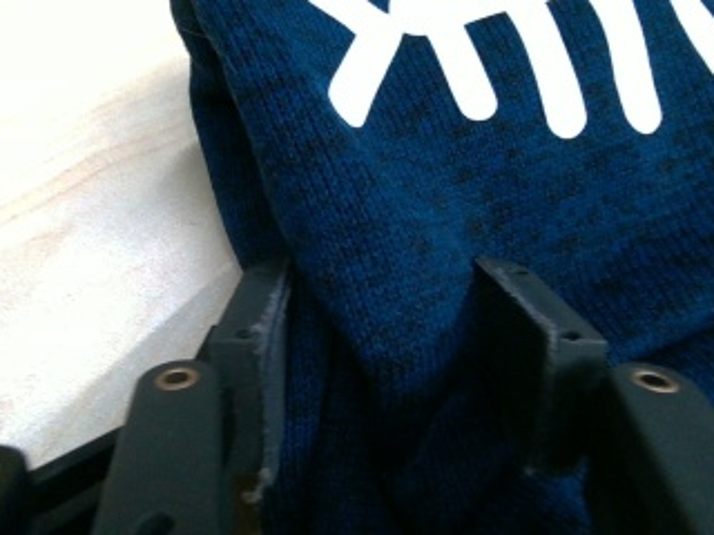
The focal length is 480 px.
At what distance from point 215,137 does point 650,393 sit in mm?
89

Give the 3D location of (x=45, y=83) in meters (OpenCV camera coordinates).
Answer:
(-0.078, -0.046, 0.117)

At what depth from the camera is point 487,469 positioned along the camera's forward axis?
0.082m

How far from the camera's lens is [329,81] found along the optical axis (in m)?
0.090

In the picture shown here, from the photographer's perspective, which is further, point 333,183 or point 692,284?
point 692,284

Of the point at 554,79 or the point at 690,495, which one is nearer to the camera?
the point at 690,495

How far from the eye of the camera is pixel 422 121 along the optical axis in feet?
0.329

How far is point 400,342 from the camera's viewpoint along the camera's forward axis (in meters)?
0.082

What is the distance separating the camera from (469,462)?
83 millimetres

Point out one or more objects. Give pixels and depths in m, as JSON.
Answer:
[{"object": "dark blue knit hat", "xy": [541, 212], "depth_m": 0.108}]

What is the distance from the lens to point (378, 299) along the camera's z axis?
0.082 m

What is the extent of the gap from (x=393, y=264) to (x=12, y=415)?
0.076 metres

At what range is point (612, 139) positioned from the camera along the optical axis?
0.117 metres

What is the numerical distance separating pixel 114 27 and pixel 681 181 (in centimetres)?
15.4

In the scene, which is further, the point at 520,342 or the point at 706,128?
the point at 706,128

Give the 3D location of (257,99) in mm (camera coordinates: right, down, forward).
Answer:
(-17, -29, 83)

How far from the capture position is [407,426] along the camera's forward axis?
85 mm

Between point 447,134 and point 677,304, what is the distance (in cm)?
6.2
